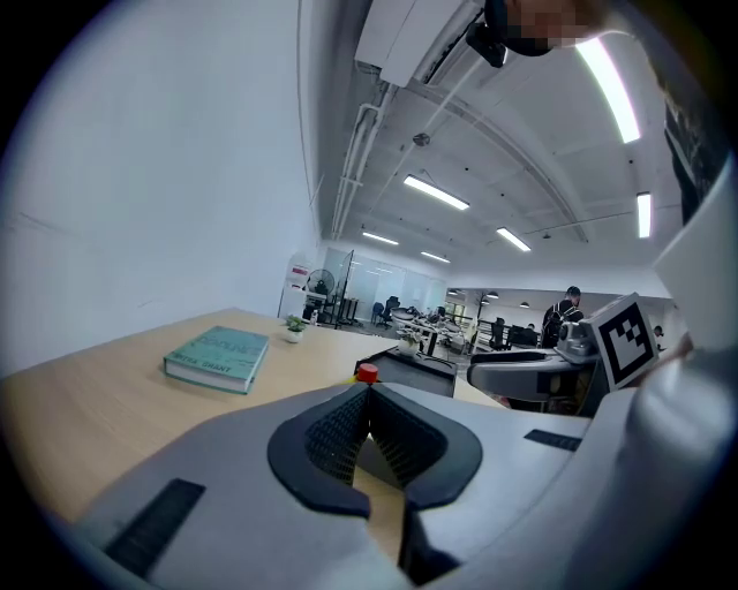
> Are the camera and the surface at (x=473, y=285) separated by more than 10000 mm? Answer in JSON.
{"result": false}
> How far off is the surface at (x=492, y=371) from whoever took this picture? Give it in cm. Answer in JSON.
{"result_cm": 13.8}
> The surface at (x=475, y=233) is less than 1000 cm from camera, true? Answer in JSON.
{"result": true}
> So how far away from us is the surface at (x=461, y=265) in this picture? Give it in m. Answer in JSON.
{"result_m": 5.630}
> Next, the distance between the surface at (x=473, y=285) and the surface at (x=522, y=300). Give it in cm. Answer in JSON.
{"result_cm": 172.6}
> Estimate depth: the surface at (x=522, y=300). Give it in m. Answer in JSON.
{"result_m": 4.535}
